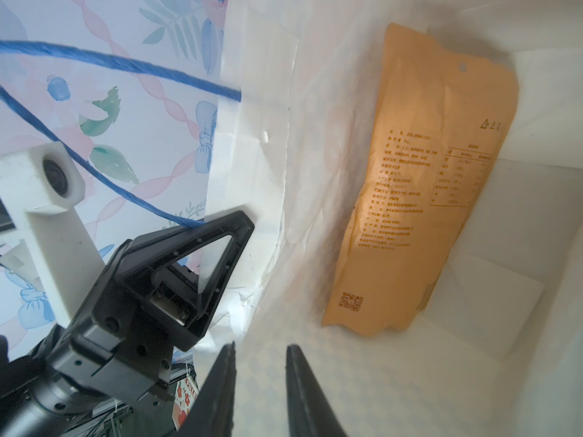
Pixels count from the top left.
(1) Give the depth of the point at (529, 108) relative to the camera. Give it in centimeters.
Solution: Somewhere near 25.9 cm.
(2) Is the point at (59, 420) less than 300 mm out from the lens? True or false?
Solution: True.
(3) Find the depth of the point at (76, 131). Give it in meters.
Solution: About 0.349 m.
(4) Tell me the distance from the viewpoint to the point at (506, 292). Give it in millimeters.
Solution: About 281 mm.
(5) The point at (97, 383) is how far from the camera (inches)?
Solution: Somewhere near 4.2 in.
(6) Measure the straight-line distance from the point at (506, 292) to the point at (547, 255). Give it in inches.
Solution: I get 1.8 in.
